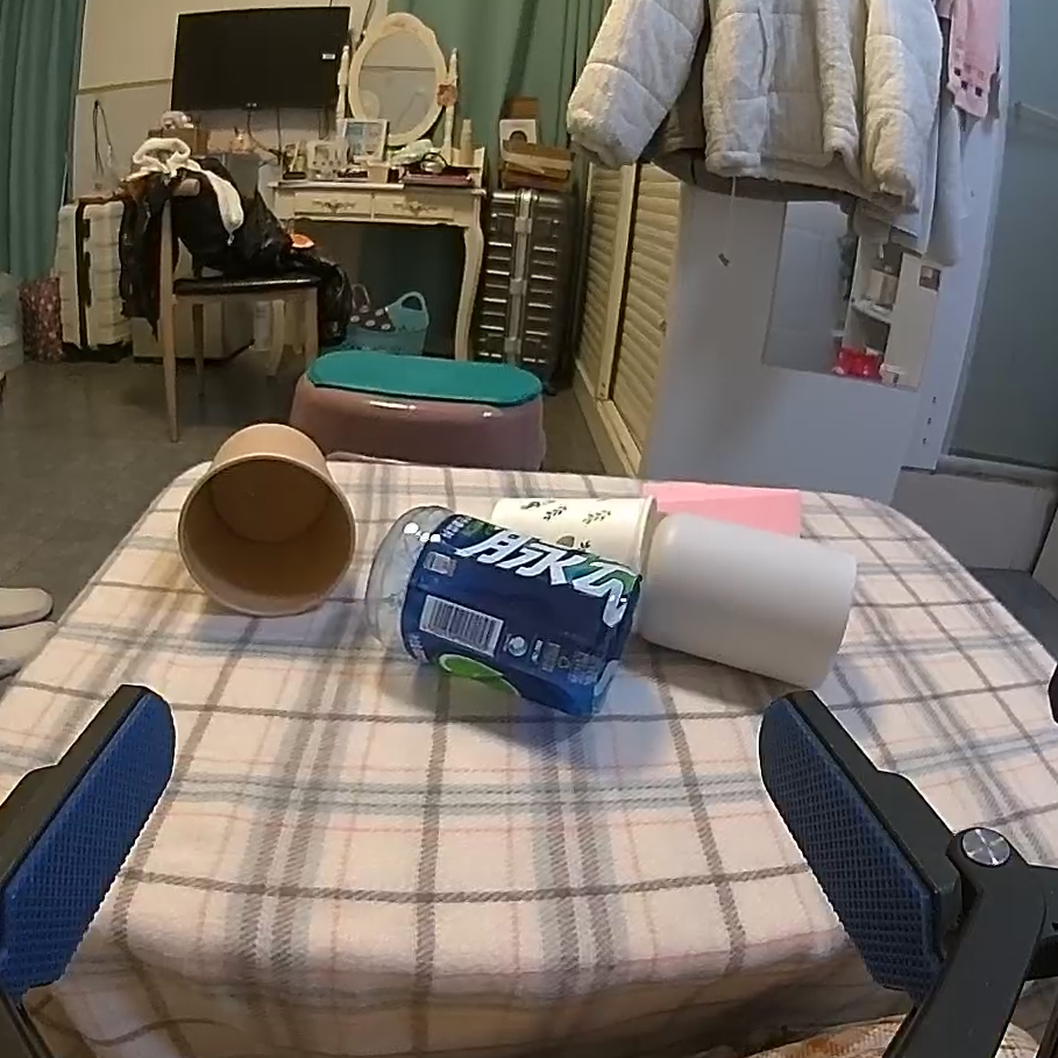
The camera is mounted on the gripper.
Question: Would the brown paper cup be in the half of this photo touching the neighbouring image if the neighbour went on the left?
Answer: yes

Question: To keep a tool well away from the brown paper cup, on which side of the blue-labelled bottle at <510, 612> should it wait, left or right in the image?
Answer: right

